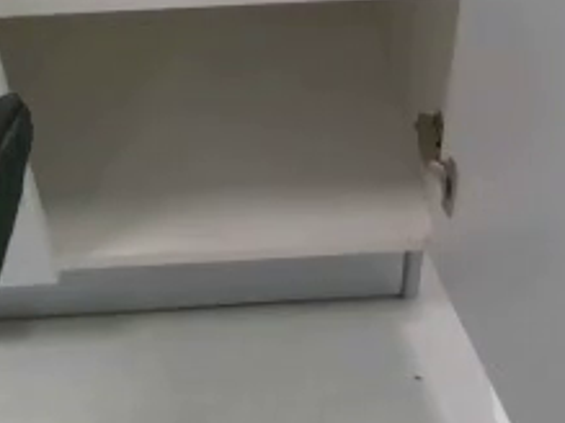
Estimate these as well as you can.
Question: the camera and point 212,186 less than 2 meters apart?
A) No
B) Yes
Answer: B)

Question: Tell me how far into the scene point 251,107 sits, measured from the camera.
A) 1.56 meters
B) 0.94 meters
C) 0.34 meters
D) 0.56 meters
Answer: B)

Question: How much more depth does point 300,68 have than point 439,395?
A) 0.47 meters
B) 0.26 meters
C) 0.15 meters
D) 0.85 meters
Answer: C)

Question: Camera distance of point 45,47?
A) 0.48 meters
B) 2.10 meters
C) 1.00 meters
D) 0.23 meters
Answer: C)

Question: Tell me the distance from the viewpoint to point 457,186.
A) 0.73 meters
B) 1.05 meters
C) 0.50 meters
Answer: A)

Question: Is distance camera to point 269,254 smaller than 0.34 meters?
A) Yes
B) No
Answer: B)

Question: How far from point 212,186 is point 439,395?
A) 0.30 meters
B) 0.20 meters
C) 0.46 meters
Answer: A)

